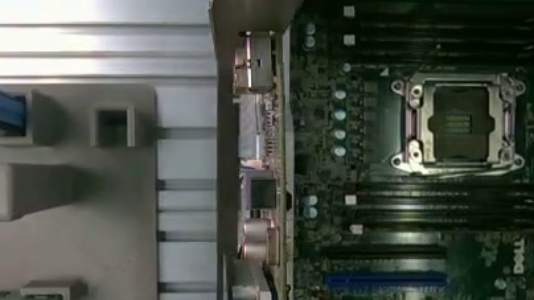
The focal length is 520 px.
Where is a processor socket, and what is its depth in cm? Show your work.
Pixel: (457, 115)
Opposite edges: (403, 124), (514, 124)
Size in the image = 514 − 403 = 111 px
Physical size ≈ 8.4 cm
Distance from the camera = focal length × physical size ÷ size in the image = 520 × 8.4 ÷ 111 = 39.4 cm
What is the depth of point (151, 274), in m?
0.399
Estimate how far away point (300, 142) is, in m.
0.386
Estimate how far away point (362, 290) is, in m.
0.391
